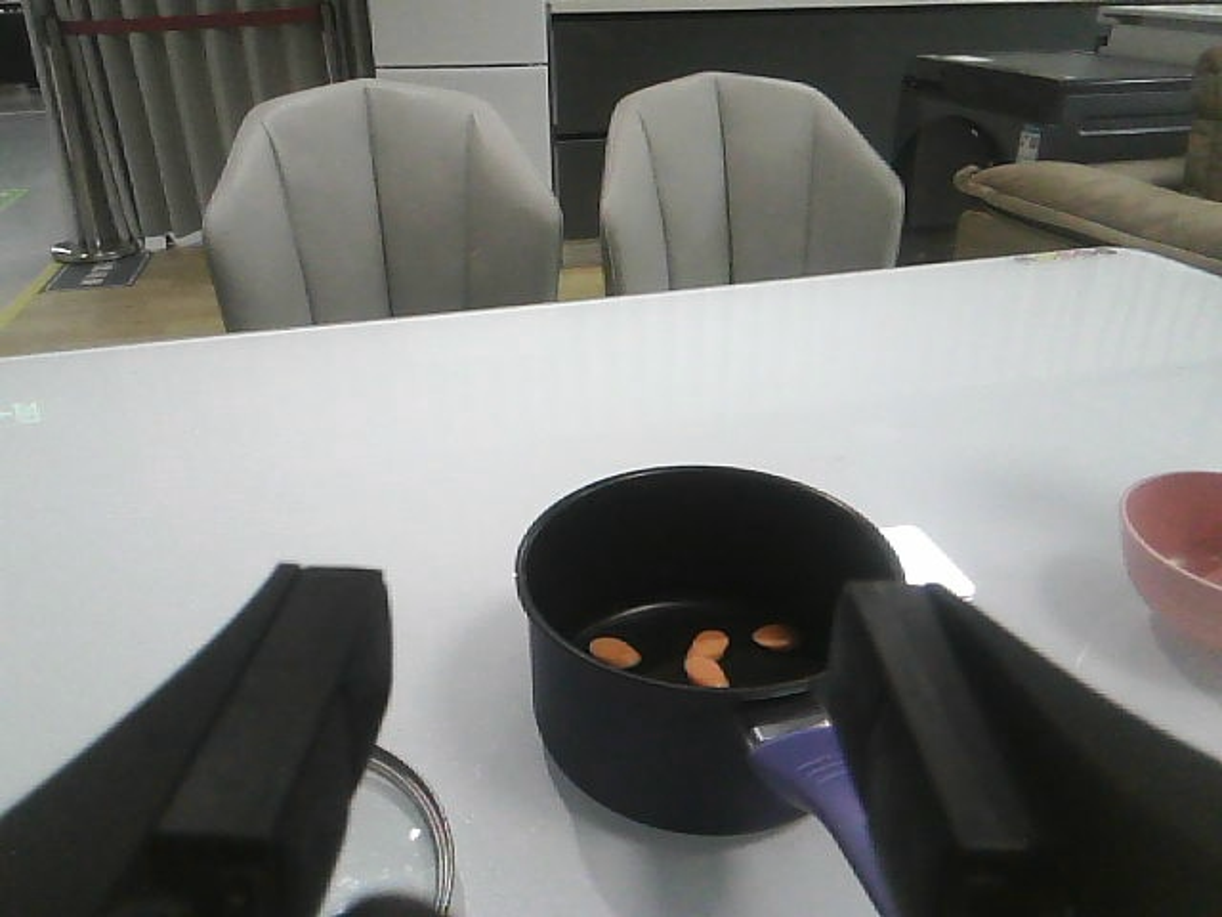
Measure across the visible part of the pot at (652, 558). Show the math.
Physical size ≈ 17.5 cm
Edge pixels: (683, 829), (719, 466)
Size in the image = sqrt((719 - 683)^2 + (829 - 466)^2) = 365 px
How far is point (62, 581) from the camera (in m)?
0.560
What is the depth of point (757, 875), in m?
0.370
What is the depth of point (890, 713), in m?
0.093
